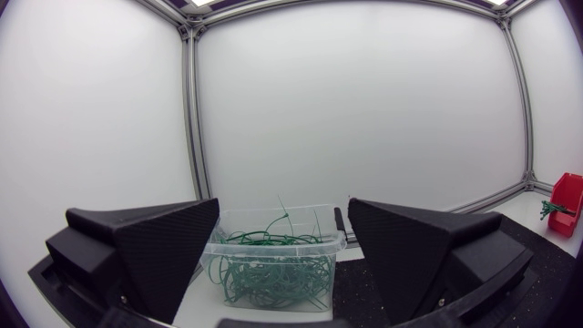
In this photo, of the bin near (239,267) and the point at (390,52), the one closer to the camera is the bin near (239,267).
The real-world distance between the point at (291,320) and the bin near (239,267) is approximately 15 centimeters.
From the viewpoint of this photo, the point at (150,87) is 44 centimeters away.
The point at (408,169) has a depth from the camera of 53 centimeters.
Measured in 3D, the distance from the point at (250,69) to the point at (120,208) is 51 centimeters.
